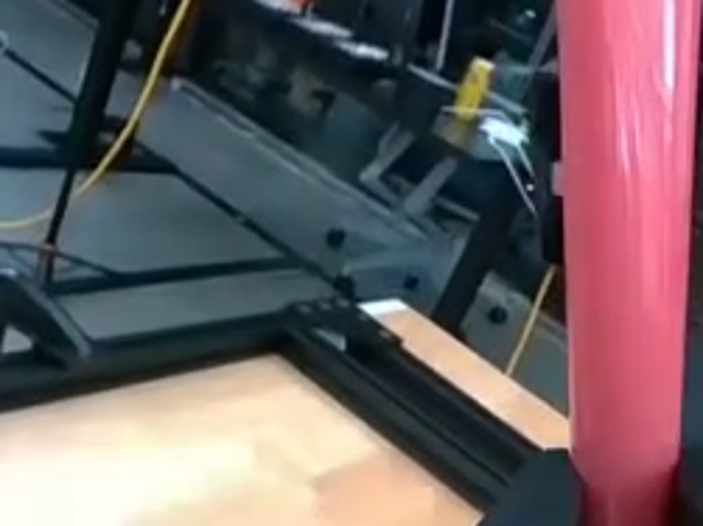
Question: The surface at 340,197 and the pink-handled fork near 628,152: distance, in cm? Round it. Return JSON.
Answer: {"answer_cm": 367}

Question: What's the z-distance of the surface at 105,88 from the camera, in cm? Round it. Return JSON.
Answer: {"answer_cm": 291}

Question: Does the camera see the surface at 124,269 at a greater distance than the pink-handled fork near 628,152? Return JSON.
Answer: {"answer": true}

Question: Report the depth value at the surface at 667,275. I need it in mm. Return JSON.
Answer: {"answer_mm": 83}

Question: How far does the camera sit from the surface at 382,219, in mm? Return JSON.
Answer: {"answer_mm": 3510}

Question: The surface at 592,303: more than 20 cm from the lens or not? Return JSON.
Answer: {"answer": false}

